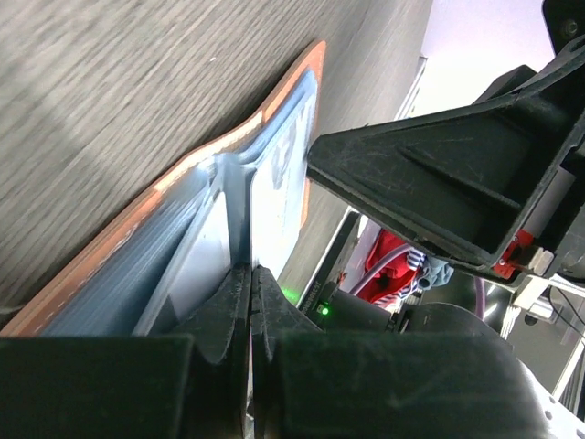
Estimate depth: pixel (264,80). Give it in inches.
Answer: 5.0 in.
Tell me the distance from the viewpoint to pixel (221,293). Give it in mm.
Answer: It's about 108 mm away.
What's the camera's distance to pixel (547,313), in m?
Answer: Roughly 0.798 m.
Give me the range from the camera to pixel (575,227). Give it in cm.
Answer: Its depth is about 15.0 cm.
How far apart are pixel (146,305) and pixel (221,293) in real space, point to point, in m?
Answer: Roughly 0.023 m.
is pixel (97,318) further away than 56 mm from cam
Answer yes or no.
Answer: Yes
